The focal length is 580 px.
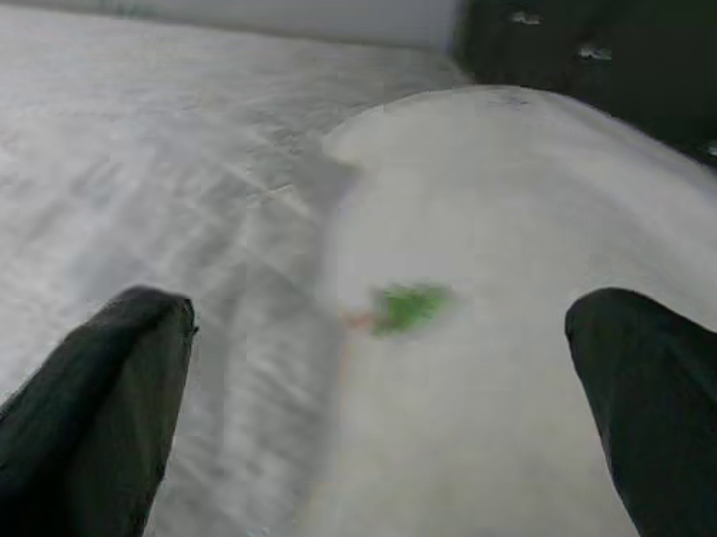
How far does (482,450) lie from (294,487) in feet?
0.529

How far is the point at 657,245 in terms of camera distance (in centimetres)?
29.9

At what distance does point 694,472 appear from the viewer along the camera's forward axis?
72 mm

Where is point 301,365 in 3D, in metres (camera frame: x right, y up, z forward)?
(-0.045, -0.076, 0.450)

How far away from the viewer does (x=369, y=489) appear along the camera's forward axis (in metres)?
0.243

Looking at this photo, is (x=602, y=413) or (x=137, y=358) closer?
(x=137, y=358)

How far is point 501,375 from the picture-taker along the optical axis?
0.255m

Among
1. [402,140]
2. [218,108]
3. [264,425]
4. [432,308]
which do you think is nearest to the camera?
[432,308]

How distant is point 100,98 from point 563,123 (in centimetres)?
72.6

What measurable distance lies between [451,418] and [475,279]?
0.268 feet

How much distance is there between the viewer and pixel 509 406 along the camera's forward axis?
0.801 ft

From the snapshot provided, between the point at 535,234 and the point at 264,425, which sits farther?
the point at 264,425

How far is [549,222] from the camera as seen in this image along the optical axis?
1.067 ft

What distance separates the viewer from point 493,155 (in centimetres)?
40.4

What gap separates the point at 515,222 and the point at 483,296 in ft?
0.203

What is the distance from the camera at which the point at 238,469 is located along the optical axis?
362 mm

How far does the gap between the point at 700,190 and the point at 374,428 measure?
226 mm

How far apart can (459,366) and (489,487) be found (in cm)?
5.5

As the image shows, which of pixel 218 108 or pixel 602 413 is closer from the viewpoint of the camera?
pixel 602 413

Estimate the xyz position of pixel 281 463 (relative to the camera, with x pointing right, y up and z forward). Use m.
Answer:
(-0.049, -0.125, 0.369)

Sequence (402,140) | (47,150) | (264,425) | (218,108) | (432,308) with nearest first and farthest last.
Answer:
(432,308) → (264,425) → (402,140) → (47,150) → (218,108)

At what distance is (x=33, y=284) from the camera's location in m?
0.490

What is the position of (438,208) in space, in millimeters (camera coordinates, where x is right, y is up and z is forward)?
(50, 37, 366)
